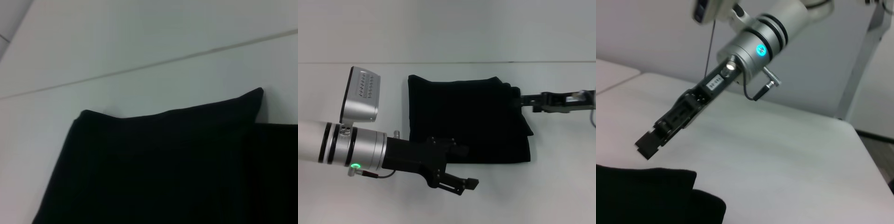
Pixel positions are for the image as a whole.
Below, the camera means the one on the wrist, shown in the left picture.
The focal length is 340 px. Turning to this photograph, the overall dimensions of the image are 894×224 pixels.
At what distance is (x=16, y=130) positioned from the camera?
57.5 cm

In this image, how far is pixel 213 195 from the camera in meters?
0.283

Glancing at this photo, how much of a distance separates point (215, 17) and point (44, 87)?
330 millimetres

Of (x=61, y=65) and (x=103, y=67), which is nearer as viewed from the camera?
(x=103, y=67)

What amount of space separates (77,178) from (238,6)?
0.877 feet

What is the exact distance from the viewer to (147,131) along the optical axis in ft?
1.216

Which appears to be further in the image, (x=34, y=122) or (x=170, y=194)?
(x=34, y=122)

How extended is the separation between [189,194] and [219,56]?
6.08 inches

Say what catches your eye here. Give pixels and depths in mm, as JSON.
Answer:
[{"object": "shirt", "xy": [178, 179], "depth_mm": 312}]

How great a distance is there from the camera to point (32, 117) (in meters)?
0.565

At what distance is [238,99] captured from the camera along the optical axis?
1.055ft

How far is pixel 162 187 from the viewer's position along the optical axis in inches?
12.52

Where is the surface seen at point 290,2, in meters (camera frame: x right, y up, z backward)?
(0.142, 0.109, -0.347)

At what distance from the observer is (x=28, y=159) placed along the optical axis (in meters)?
0.503

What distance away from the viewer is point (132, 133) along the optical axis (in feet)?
1.256

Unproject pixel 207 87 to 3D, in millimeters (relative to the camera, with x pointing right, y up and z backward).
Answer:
(60, 25, -357)

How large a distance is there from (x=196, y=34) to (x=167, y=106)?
0.103 meters

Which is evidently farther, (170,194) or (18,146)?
(18,146)
